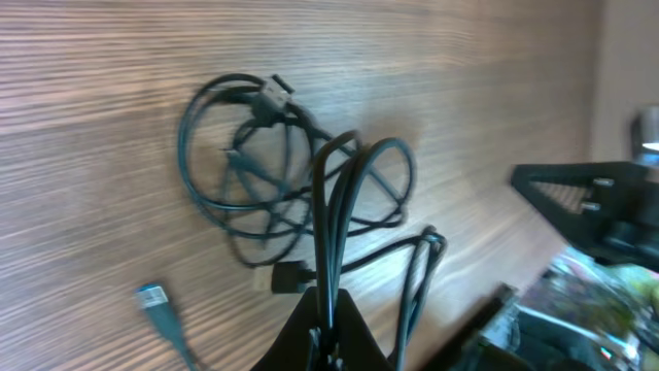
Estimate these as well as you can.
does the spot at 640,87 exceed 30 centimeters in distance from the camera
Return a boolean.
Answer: True
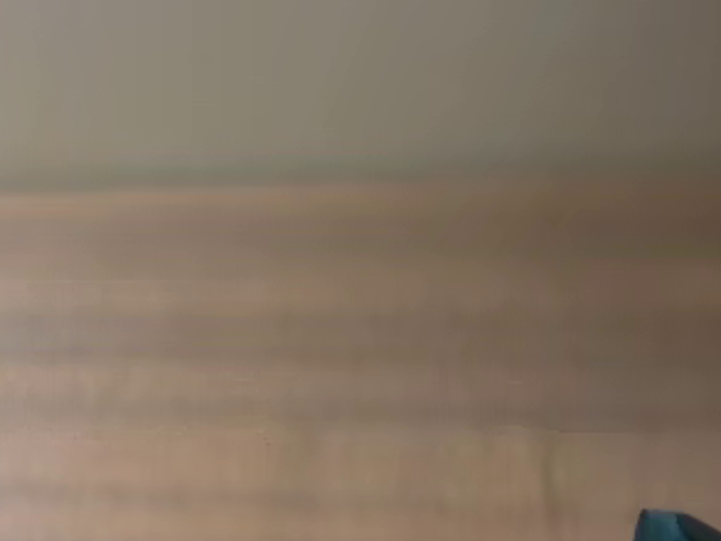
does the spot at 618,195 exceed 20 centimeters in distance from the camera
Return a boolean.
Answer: True
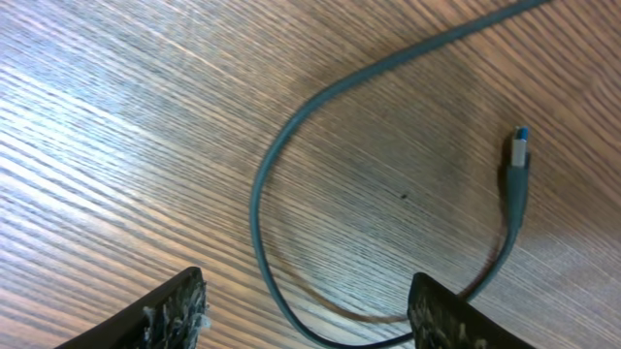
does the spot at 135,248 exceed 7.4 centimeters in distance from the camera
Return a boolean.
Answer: True
